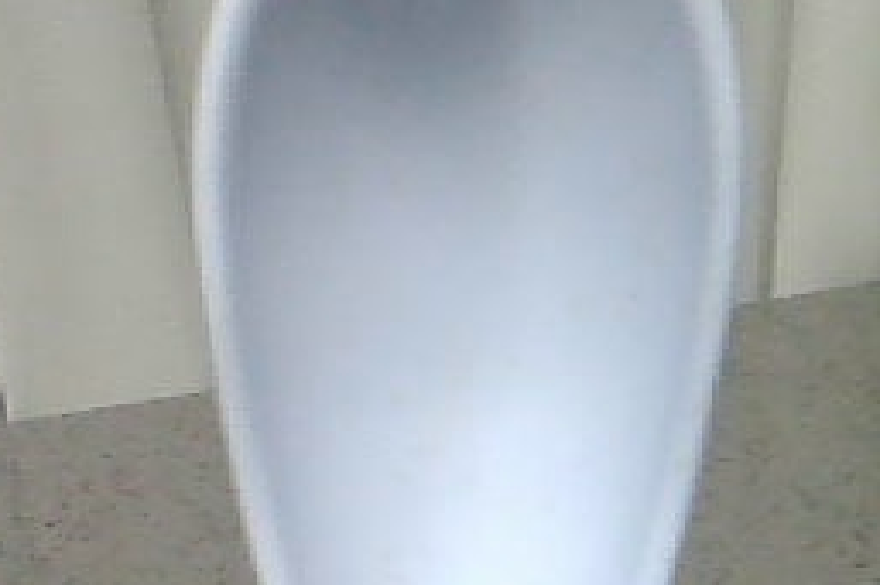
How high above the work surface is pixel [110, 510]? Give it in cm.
0.0
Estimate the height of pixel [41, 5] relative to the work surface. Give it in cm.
17.9
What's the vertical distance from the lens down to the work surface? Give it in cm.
38.5
